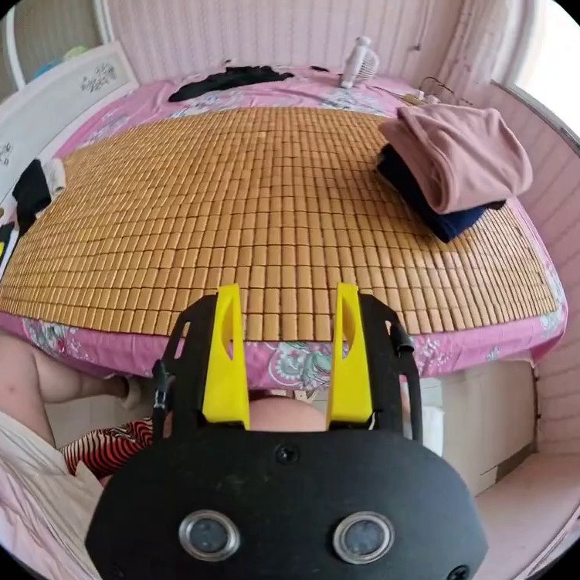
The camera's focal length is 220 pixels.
**Distance from the pink long sleeve shirt at column 462, row 157 to the bed at column 449, row 352? Roughly is fine.**
The distance separating the bed at column 449, row 352 and the pink long sleeve shirt at column 462, row 157 is roughly 34 cm.

**camera to the pink long sleeve shirt at column 462, row 157 distance pls
Roughly is fine.**
Looking through the camera, the pink long sleeve shirt at column 462, row 157 is about 26 cm away.

**how far between point column 106, row 354 and the dark navy garment at column 418, row 204
Roughly is fine.**
A straight line from point column 106, row 354 to the dark navy garment at column 418, row 204 would be 67 cm long.

**The bed at column 449, row 352: less than 20 cm from camera?**
No

**Which one is deeper in the image, the dark navy garment at column 418, row 204 or point column 327, row 145?**
Comparing the dark navy garment at column 418, row 204 and point column 327, row 145, the more distant object is point column 327, row 145.

**Need depth of point column 469, row 341 from the camera. Roughly is fine.**
Point column 469, row 341 sits 30 cm from the camera.

**Based on this photo, what's the distance between point column 265, row 262 and point column 303, row 274? Roughly is fine.**
As the crow flies, point column 265, row 262 to point column 303, row 274 is 6 cm.

